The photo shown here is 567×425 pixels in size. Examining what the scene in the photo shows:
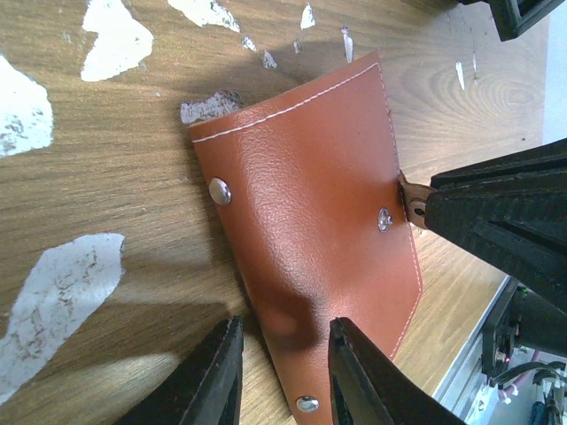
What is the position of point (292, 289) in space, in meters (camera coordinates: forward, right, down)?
(0.094, 0.003, 0.020)

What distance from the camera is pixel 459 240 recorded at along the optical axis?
116 millimetres

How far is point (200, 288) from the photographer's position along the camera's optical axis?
90 mm

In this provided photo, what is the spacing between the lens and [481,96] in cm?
26.6

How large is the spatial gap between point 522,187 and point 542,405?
2.593 ft

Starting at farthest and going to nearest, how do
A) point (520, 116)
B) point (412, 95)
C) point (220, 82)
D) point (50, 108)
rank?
point (520, 116) → point (412, 95) → point (220, 82) → point (50, 108)

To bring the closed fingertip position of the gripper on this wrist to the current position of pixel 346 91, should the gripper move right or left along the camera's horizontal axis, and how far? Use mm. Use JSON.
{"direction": "right", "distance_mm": 19}

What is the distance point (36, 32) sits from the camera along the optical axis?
6.0 centimetres

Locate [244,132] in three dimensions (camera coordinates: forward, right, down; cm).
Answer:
(7.9, -0.8, -1.9)

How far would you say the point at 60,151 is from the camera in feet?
0.211

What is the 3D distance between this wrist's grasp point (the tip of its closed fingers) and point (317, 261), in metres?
0.024

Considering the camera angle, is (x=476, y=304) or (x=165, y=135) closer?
(x=165, y=135)

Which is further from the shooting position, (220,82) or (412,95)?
(412,95)

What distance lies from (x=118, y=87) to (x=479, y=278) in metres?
0.322

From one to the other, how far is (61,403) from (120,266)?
0.028 metres

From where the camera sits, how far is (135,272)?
77 mm

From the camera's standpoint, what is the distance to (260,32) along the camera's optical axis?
9.8cm

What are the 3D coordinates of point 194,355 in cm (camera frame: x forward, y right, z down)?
(7.1, -1.8, 2.9)

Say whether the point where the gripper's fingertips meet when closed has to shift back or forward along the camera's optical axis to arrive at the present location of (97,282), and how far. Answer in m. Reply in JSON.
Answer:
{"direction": "back", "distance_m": 0.024}

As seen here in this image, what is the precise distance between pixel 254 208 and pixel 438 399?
24.1 cm

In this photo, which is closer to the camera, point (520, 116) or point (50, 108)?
point (50, 108)

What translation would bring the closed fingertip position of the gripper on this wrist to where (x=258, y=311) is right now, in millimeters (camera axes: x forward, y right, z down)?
(3, -8, -7)

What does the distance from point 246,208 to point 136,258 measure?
0.089ft

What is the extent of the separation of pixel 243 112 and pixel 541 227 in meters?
0.103

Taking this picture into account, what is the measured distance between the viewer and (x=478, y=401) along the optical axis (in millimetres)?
319

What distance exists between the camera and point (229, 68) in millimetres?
91

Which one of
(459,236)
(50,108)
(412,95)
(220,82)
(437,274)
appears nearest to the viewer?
(50,108)
